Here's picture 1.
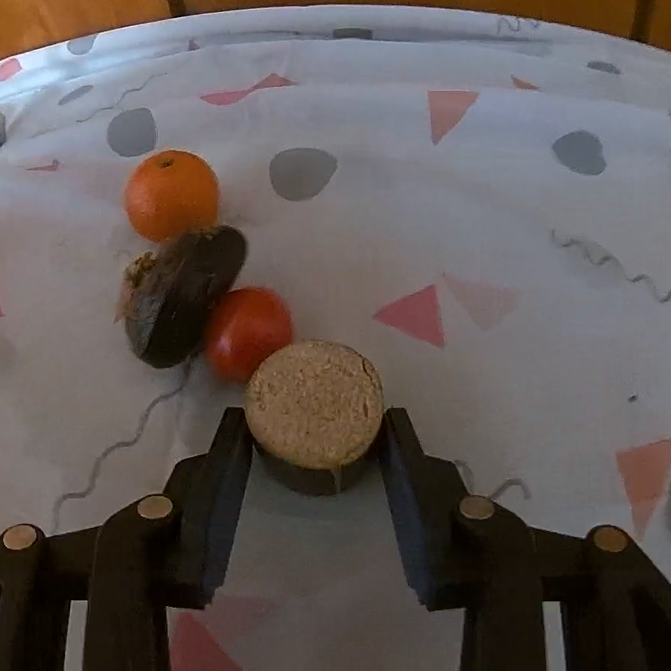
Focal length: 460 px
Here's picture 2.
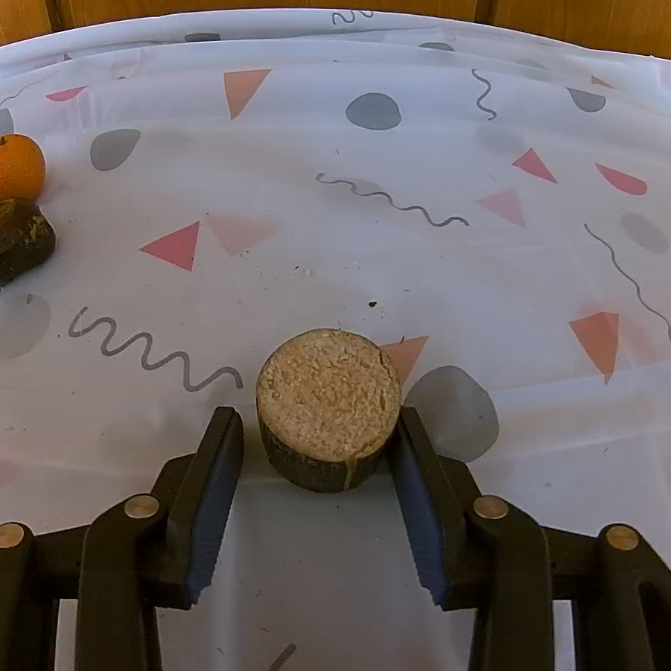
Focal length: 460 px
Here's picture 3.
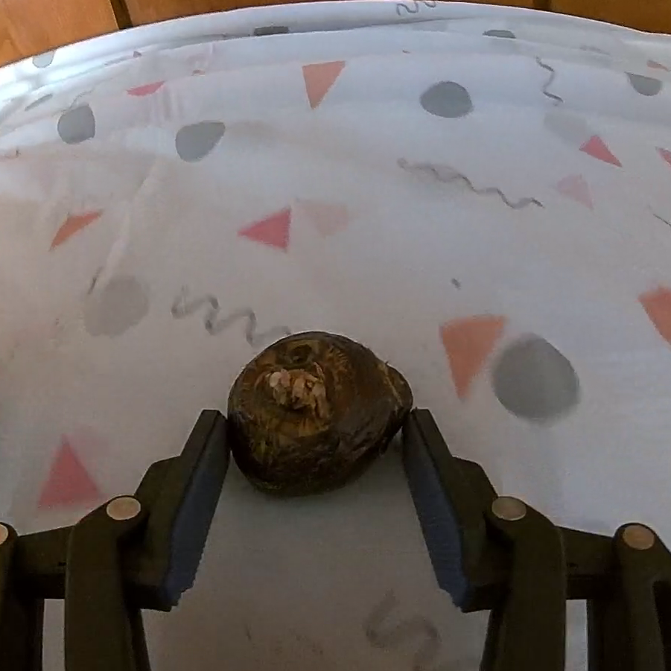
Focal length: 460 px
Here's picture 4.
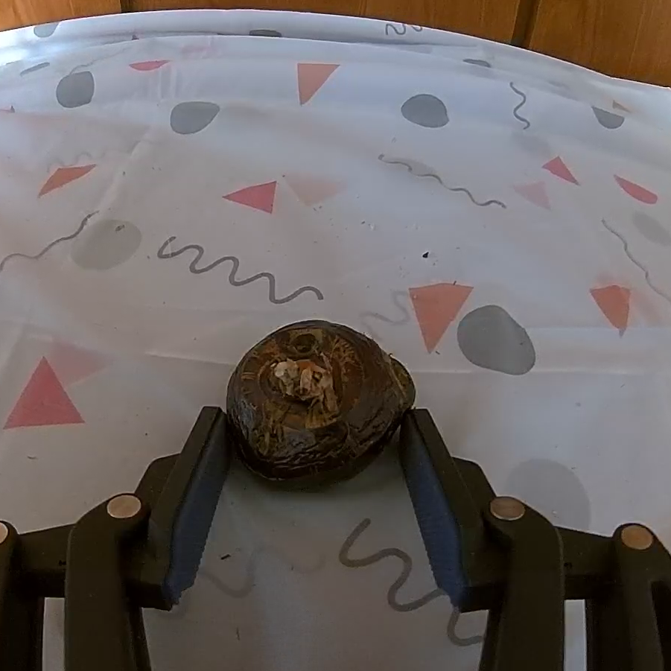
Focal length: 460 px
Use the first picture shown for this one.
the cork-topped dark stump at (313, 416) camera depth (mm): 106
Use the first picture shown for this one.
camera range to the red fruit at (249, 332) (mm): 126
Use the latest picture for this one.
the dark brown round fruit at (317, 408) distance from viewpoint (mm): 103
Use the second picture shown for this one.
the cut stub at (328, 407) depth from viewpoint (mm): 102
